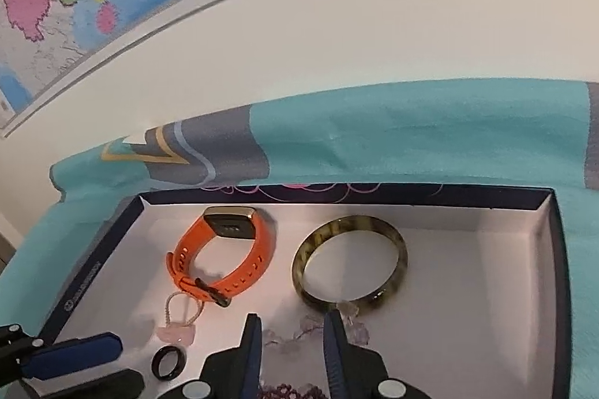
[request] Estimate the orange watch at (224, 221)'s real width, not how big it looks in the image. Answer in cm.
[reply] 6.4 cm
